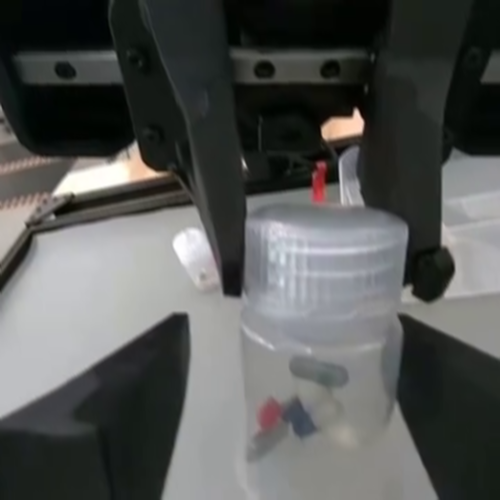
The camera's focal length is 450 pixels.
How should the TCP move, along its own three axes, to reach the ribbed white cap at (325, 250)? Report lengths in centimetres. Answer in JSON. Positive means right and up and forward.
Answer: {"right_cm": 0.4, "up_cm": 2.7, "forward_cm": -1.7}
